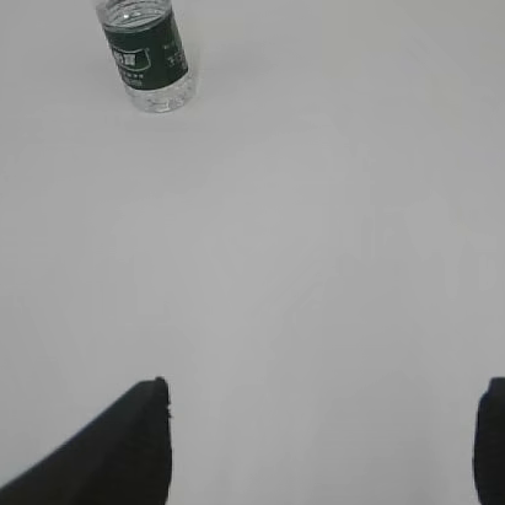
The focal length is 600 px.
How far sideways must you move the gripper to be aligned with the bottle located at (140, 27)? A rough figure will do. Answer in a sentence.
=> The lateral offset of the bottle located at (140, 27) from the gripper fingertips is 13 centimetres left.
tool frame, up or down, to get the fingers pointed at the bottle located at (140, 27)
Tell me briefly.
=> Go up.
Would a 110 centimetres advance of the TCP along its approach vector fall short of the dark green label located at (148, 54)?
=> no
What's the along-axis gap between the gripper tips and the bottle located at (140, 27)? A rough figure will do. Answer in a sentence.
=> The approach-axis offset between the TCP and the bottle located at (140, 27) is 42 centimetres.
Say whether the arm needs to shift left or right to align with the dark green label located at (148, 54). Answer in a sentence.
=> The lateral correction needed for the dark green label located at (148, 54) is to the left.
